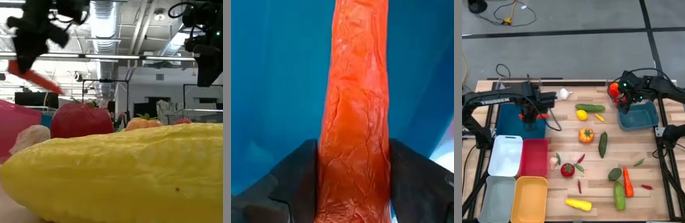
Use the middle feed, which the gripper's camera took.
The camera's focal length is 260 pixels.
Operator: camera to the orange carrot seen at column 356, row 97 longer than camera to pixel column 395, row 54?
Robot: No.
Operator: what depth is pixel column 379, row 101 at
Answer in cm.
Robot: 9.5 cm.
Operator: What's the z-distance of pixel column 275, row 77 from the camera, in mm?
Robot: 280 mm.
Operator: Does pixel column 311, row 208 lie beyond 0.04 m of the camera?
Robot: Yes.
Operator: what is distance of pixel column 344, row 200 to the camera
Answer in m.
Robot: 0.088 m.
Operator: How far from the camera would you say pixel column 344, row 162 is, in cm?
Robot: 9.0 cm.
